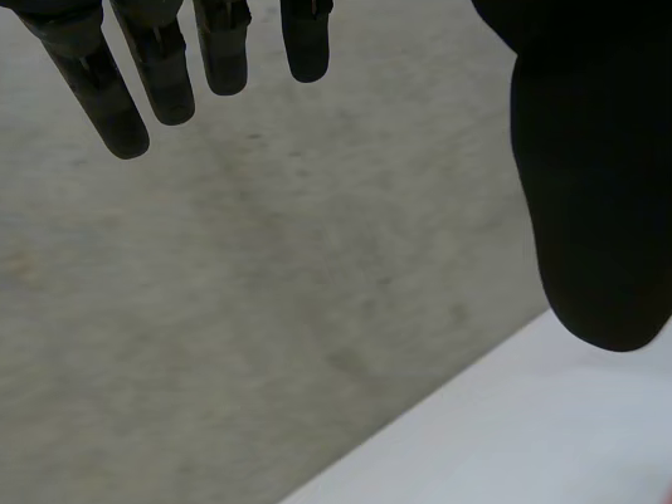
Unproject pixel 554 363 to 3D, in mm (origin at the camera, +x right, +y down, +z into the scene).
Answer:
(251, 129, 569)

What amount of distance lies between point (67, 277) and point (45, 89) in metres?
0.232

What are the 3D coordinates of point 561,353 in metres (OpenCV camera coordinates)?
(0.266, 0.121, 0.585)

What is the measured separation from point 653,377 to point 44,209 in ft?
2.175

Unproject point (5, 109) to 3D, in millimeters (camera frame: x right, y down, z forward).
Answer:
(-394, -170, 578)

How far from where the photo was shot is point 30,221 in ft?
1.870

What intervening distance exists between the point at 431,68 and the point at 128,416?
64.1 centimetres

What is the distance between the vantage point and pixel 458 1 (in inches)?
31.05

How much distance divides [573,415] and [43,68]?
2.300 ft

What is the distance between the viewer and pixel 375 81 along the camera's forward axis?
0.727 m

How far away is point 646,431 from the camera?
379 mm

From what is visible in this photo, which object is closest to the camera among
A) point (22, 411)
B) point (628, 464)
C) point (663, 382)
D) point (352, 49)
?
point (628, 464)

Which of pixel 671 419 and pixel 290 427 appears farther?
pixel 290 427

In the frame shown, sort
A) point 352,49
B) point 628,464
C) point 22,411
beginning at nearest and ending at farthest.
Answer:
point 628,464 → point 22,411 → point 352,49

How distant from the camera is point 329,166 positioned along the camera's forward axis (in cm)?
68.8

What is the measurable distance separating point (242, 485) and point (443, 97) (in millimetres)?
615

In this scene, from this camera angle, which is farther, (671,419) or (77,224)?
(77,224)

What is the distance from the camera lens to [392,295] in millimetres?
690

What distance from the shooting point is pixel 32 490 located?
0.533 metres

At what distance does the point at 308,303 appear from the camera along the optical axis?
2.146 ft

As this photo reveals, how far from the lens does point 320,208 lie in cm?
67.7

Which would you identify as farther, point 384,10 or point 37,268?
point 384,10

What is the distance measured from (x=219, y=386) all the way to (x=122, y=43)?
453 millimetres
